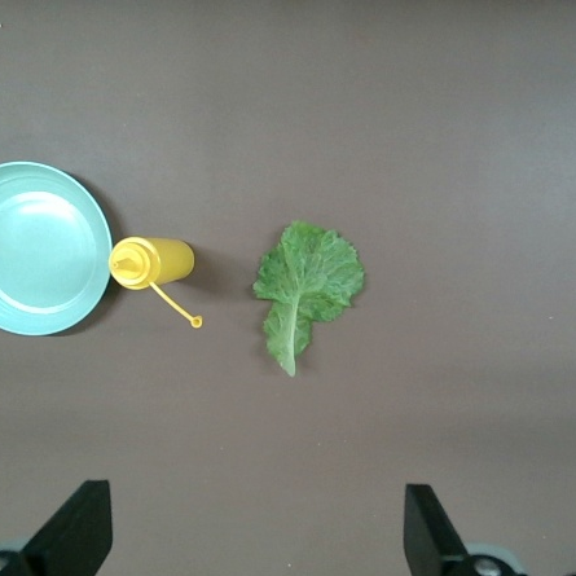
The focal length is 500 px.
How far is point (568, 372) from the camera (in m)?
0.596
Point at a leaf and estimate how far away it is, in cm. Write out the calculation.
Position in the image: (311, 277)
Opposite edges: (265, 332), (341, 237)
Size in the image = √((341 - 265)² + (332 - 237)²) = 122 px
Physical size ≈ 14.1 cm
Distance = focal length · physical size / size in the image = 500 · 14.1 / 122 = 57.8 cm
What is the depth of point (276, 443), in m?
0.623
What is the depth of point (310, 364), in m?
0.608
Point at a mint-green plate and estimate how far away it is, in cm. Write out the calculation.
Position in the image: (26, 232)
Opposite edges: (27, 162), (27, 334)
Size in the image = 334 - 162 = 172 px
Physical size ≈ 19.9 cm
Distance = focal length · physical size / size in the image = 500 · 19.9 / 172 = 57.8 cm
